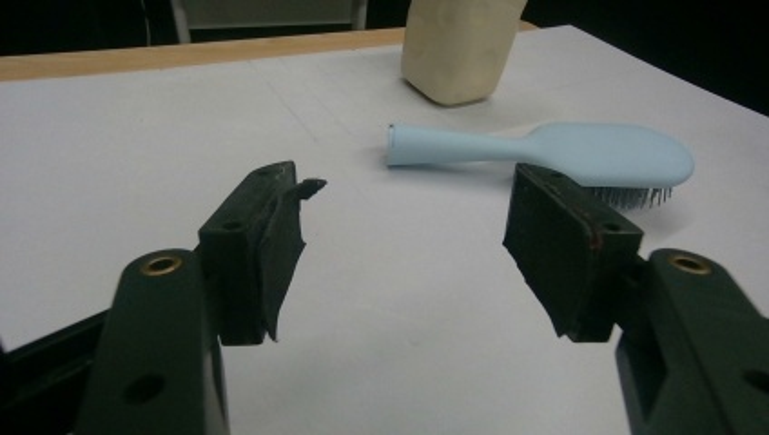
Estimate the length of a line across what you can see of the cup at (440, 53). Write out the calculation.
Actual span: about 9.7 cm
Endpoints: (403, 53), (508, 53)
Apparent span = 508 - 403 = 105 px
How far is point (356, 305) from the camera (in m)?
0.206
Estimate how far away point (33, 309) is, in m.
0.179
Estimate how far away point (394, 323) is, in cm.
20.1
